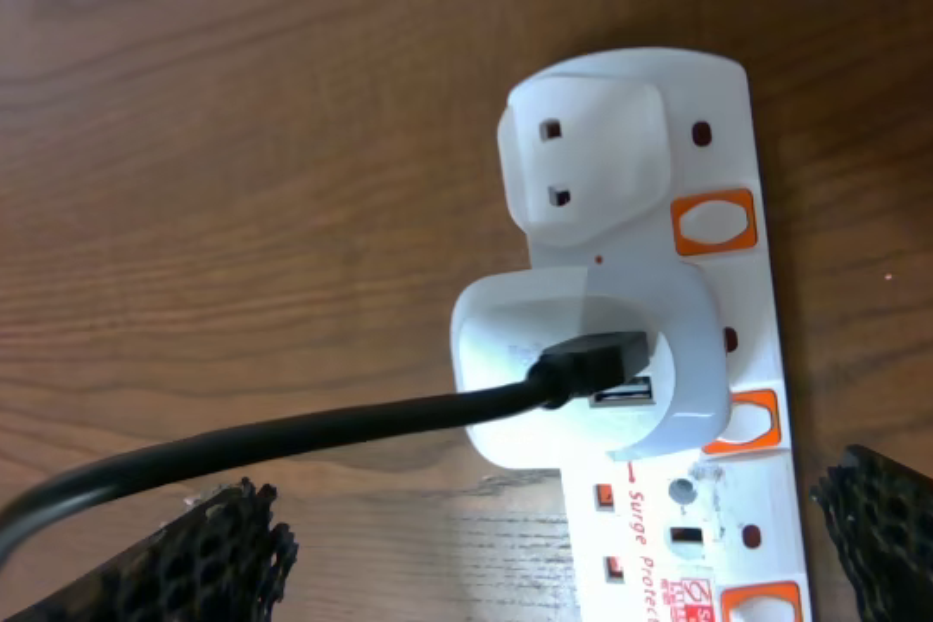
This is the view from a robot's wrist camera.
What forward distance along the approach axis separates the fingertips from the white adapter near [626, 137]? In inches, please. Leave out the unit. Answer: 3.2
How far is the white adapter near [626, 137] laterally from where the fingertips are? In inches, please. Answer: 1.0 right
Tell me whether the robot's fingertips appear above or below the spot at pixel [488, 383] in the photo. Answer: below
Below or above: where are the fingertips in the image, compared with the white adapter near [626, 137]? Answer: below
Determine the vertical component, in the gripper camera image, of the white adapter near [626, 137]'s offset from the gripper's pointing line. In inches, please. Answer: 2.0 up
